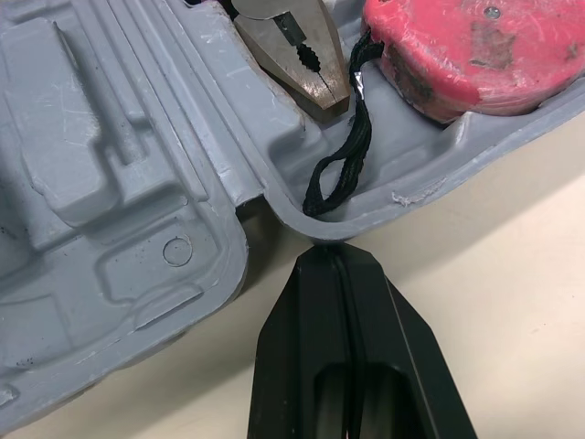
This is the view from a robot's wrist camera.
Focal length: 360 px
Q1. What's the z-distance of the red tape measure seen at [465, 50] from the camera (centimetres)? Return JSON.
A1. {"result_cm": 10}

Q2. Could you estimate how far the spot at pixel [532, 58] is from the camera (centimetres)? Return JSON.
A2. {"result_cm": 9}

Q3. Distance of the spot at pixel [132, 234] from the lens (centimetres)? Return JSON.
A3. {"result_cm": 10}

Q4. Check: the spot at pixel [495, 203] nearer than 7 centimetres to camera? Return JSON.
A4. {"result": false}

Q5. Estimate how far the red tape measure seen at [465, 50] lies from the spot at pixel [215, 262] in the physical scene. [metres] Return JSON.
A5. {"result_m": 0.09}

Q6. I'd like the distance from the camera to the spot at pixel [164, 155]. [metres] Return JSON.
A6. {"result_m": 0.10}

